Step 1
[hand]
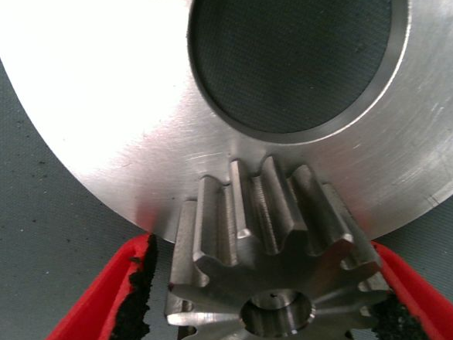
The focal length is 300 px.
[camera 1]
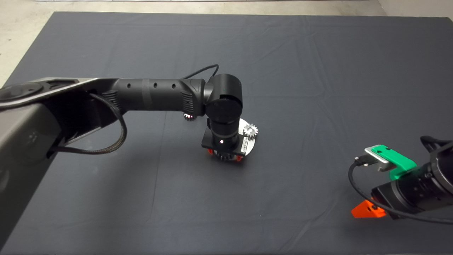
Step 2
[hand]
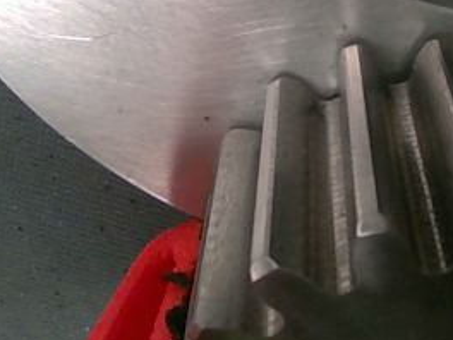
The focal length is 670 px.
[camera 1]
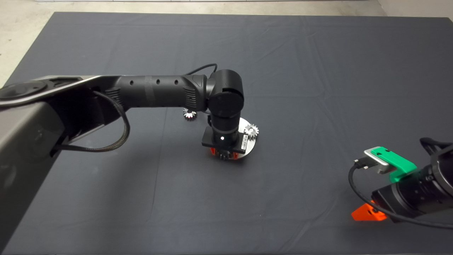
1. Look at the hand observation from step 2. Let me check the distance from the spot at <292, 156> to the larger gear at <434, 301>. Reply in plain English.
distance from the spot at <292, 156> to the larger gear at <434, 301> is roughly 1.9 centimeters
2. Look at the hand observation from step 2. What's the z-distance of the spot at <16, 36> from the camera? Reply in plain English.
Relative to the camera, the spot at <16, 36> sits at a depth of 8.3 centimeters.
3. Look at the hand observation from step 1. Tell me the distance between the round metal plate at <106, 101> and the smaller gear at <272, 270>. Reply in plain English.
The distance of the round metal plate at <106, 101> from the smaller gear at <272, 270> is about 5.3 centimeters.
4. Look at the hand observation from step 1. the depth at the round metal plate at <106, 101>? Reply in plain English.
From the look of it, the round metal plate at <106, 101> is 7.0 centimeters from the camera.
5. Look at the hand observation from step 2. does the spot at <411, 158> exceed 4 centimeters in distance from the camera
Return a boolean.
true
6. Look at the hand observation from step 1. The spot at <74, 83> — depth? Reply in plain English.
The distance between the lens and the spot at <74, 83> is 6.9 centimeters.
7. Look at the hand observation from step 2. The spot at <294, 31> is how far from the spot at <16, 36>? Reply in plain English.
From the spot at <16, 36> to the spot at <294, 31> it is 3.3 centimeters.
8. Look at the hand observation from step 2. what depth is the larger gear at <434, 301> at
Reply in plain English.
Relative to the camera, the larger gear at <434, 301> sits at a depth of 6.0 centimeters.
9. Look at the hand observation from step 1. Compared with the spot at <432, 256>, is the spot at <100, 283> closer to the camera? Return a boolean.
true
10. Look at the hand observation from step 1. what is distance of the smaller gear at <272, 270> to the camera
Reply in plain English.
Looking through the camera, the smaller gear at <272, 270> is about 6.3 centimeters away.
